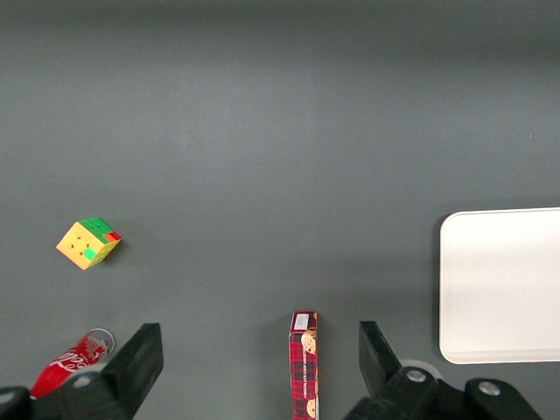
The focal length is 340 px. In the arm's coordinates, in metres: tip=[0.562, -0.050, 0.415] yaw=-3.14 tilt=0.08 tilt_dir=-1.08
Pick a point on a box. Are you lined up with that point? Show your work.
Box: pixel (304, 369)
Where the gripper would land: (282, 221)
Offset right in the image: about 0.033 m
Offset up in the image: about -0.214 m
Image right, in the arm's axes = (cos(yaw), sin(yaw)) = (cos(-3.14), sin(-3.14)) = (-1.000, -0.002)
Image up, in the arm's axes = (-sin(yaw), cos(yaw)) = (0.002, -1.000)
Move = offset right * image right + offset up * image up = 0.033 * (-1.000, -0.002) + (-0.214) * (0.002, -1.000) = (-0.033, 0.214) m
Goal = tip + move = (0.562, -0.050) + (-0.033, 0.214) = (0.529, 0.164) m
Distance to move = sqrt((-0.033)^2 + 0.214^2) = 0.217 m
Lined up (within 0.02 m)? 0.217 >= 0.02, so no
